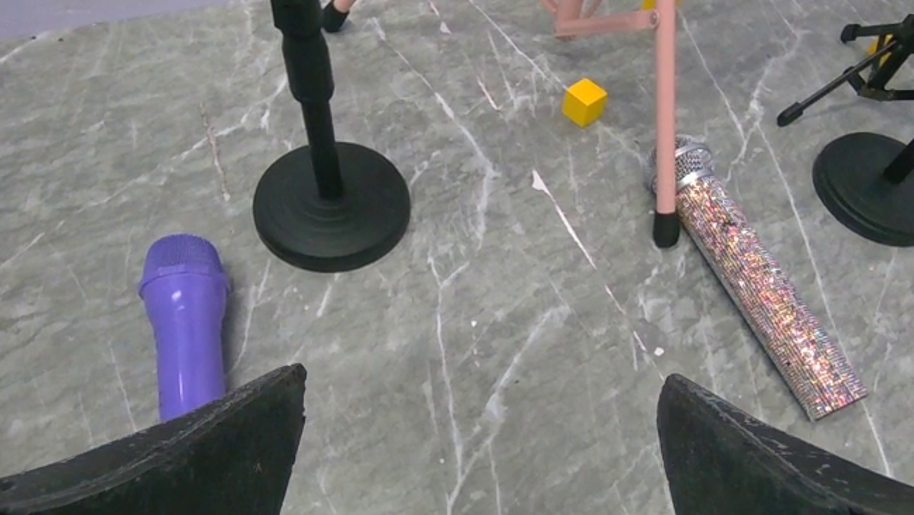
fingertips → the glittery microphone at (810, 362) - 315 mm
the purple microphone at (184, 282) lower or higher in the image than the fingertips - higher
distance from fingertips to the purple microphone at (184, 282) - 274 mm
